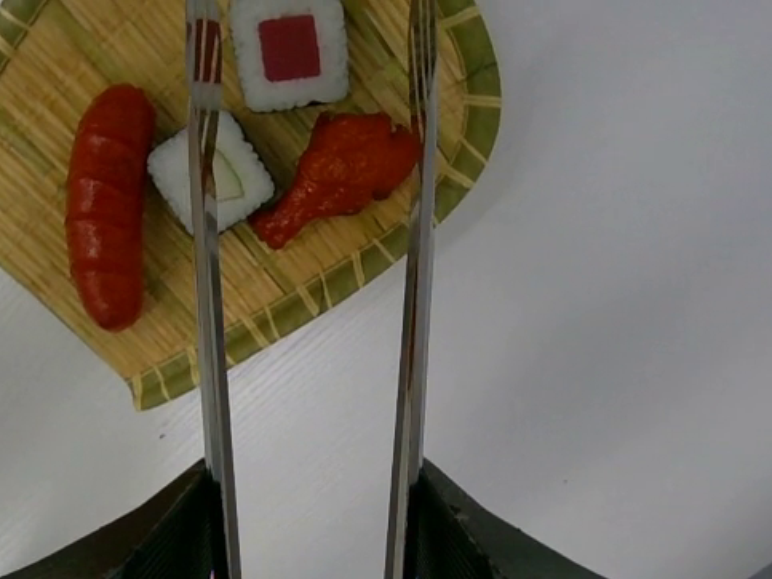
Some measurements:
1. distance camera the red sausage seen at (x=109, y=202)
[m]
The estimated depth of the red sausage seen at (x=109, y=202) from the camera is 0.233 m.
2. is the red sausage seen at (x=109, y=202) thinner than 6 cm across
Yep
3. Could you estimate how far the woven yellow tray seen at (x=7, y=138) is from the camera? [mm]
The camera sees the woven yellow tray seen at (x=7, y=138) at a depth of 238 mm.
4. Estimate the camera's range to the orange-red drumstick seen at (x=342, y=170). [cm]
Relative to the camera, the orange-red drumstick seen at (x=342, y=170) sits at a depth of 24.3 cm.
